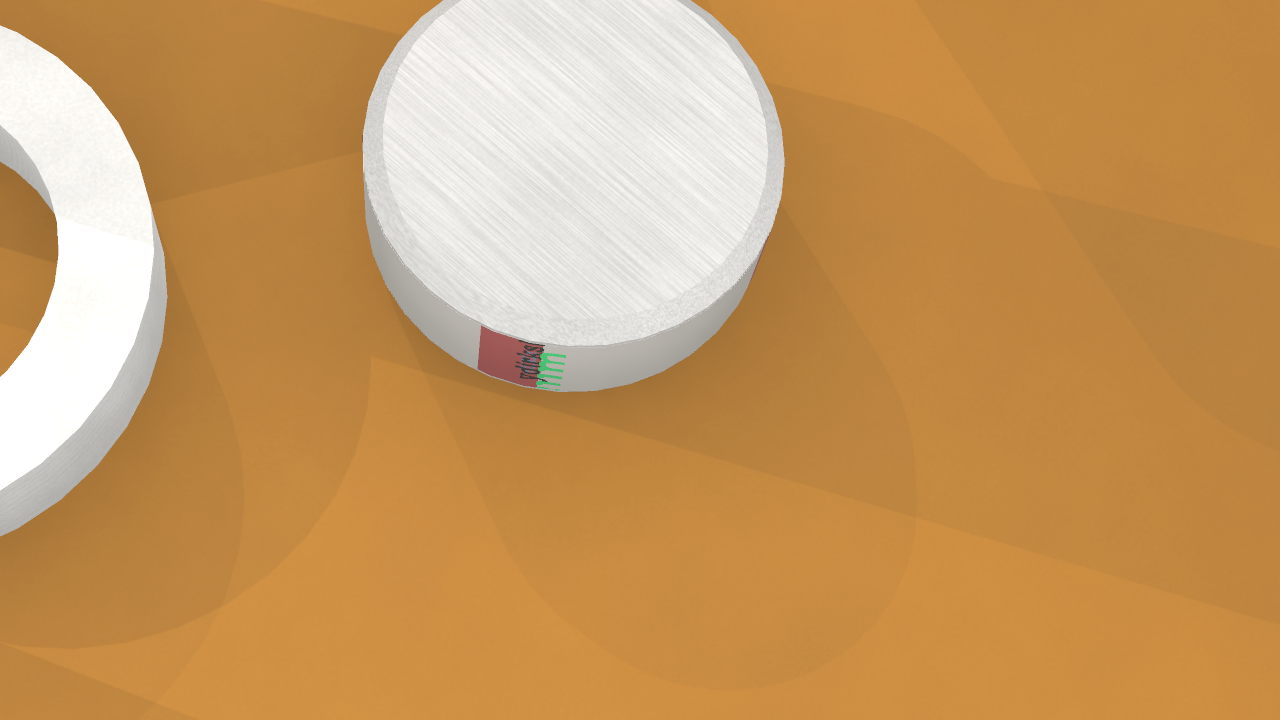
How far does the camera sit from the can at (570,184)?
0.415 m

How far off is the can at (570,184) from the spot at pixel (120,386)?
0.096 m

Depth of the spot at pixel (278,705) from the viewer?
0.409 m

